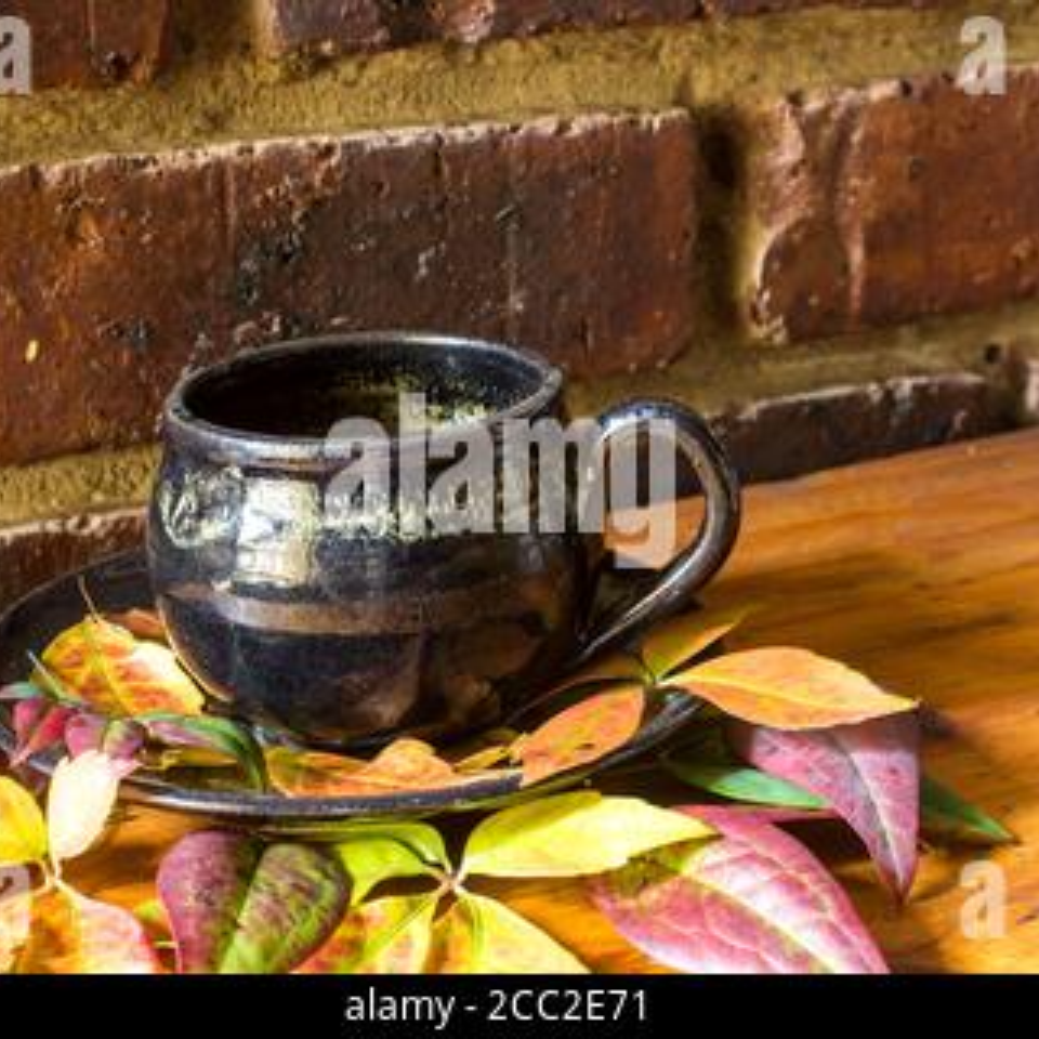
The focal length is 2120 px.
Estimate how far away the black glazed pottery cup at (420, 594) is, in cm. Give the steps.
Opposite edges: (144, 531), (739, 531)
Real size ≈ 15.2 cm
Size in pixels = 739 − 144 = 595 px
Depth = focal length × real size ÷ size in pixels = 2120 × 15.2 ÷ 595 = 54.2 cm
